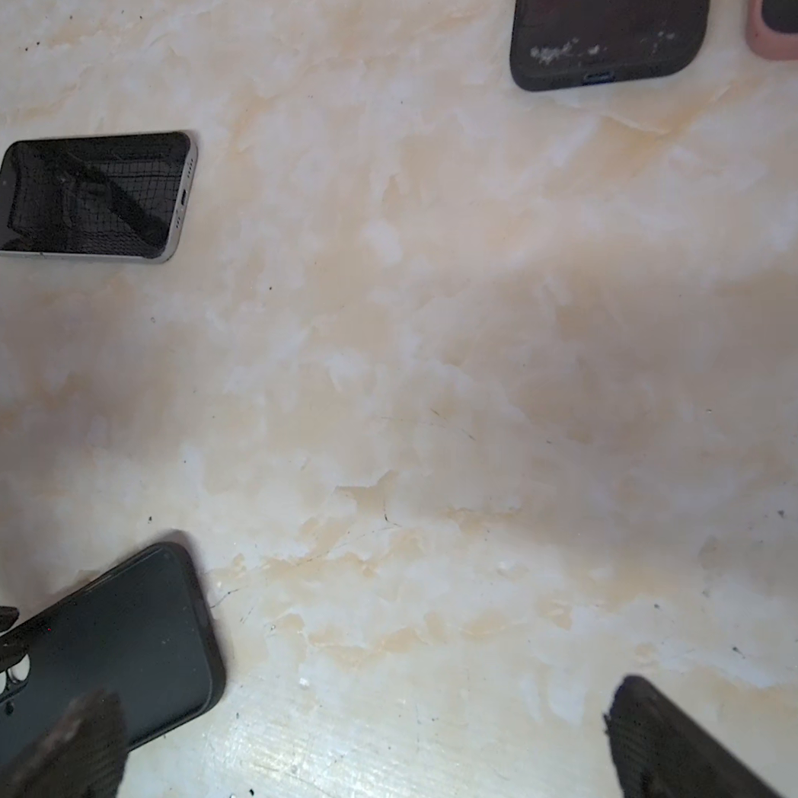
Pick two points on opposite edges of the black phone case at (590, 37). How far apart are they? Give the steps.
Physical size ~ 7.3 cm
Opposite edges: (512, 37), (703, 37)
Size in pixels = 703 - 512 = 191 px
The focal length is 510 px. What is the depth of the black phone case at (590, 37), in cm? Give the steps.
Distance = focal length * physical size / size in pixels = 510 * 7.3 / 191 = 19.5 cm
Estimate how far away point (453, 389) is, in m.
0.214
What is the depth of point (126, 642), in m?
0.244
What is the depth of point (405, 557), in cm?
20.9
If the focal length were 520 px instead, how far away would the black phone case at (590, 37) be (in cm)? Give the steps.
Distance = focal length * physical size / size in pixels = 520 * 7.3 / 191 = 19.9 cm
